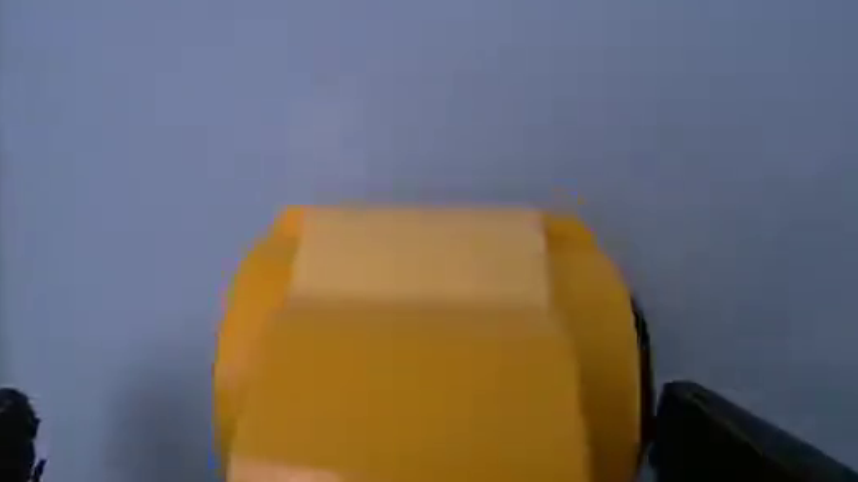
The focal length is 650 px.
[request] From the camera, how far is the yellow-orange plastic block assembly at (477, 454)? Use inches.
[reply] 2.6 inches
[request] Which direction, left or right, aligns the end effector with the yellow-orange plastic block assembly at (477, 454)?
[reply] right
